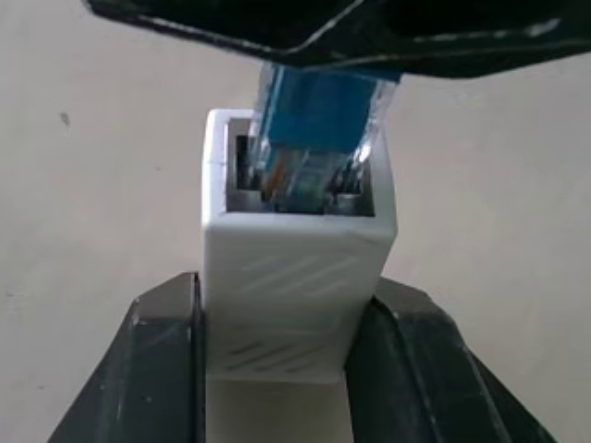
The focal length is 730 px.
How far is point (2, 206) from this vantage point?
0.355ft

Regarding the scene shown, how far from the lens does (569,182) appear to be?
129 mm

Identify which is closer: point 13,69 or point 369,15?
point 369,15

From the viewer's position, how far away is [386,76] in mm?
69

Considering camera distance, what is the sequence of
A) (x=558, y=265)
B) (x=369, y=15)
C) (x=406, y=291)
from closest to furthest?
(x=369, y=15), (x=406, y=291), (x=558, y=265)

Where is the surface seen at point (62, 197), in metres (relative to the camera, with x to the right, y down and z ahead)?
(-0.036, -0.004, 0.110)

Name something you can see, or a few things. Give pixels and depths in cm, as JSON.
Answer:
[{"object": "white coupler", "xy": [291, 264], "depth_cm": 8.1}]

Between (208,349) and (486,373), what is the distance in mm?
36

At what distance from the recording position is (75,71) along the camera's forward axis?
0.389 feet

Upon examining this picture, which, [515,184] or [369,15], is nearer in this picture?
[369,15]

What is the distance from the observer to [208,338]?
0.305 feet

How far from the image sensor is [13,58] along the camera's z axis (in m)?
0.12

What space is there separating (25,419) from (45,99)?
5.1 cm

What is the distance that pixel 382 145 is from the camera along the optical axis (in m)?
0.08

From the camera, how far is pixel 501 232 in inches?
4.79

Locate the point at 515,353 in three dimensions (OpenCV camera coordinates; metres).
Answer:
(0.033, 0.020, 0.113)
